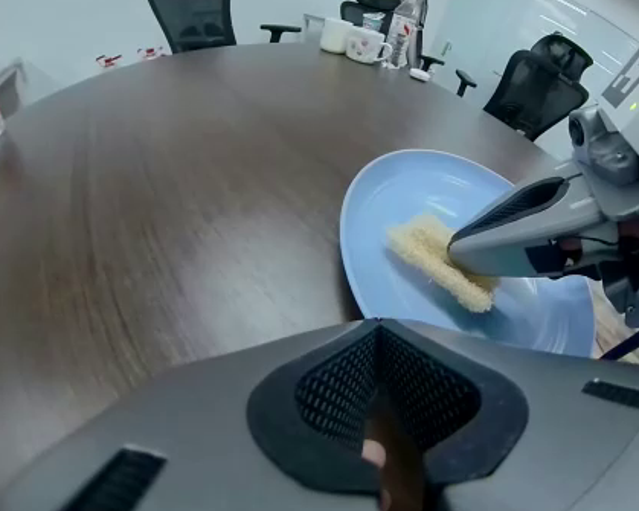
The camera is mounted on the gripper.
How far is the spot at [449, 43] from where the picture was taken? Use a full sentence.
The camera sees the spot at [449, 43] at a depth of 269.5cm.
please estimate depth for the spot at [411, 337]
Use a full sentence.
Seen from the camera, the spot at [411, 337] lies at a depth of 9.0cm.
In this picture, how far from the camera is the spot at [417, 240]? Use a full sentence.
The distance from the camera to the spot at [417, 240] is 15.9cm.
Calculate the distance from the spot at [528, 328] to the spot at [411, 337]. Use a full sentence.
Between the spot at [528, 328] and the spot at [411, 337], the distance is 14.6cm.
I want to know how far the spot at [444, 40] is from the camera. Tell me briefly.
From the lens, the spot at [444, 40] is about 273.2cm away.
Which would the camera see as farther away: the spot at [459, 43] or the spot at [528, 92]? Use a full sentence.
Of the two, the spot at [459, 43] and the spot at [528, 92], the farther is the spot at [459, 43].
